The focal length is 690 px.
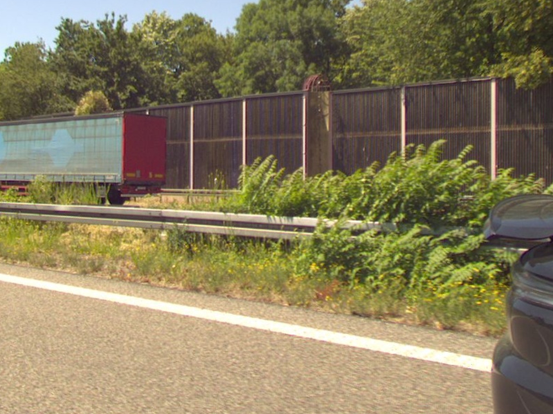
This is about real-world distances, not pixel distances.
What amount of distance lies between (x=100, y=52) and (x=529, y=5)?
92.9ft

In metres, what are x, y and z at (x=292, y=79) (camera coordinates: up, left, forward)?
(9.10, -1.10, 50.64)

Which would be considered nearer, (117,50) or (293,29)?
(117,50)

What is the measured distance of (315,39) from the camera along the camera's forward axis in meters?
53.3

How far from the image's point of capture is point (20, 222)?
1282 centimetres

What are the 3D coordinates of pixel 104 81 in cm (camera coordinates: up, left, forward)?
(838, 1184, 4599)

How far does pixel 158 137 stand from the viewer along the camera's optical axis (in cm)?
2732

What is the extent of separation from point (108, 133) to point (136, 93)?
1700cm

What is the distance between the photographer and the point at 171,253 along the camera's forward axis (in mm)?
10609

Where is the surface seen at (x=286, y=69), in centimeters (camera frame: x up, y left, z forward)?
(1023, -68, 5260)

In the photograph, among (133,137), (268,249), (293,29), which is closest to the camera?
(268,249)

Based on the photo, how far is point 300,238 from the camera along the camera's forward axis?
346 inches

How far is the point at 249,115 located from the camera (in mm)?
34449

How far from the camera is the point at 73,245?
38.0ft

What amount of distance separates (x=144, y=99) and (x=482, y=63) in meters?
21.2

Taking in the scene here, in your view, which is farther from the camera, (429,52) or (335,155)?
(335,155)

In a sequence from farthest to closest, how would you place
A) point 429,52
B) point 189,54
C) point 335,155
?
point 189,54, point 335,155, point 429,52

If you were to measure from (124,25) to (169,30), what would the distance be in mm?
22706

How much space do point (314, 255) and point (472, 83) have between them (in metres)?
21.8

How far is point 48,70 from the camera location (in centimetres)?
4732

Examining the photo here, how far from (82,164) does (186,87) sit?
38.8 metres

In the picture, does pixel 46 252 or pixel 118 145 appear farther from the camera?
pixel 118 145

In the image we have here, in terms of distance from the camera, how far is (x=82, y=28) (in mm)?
49944
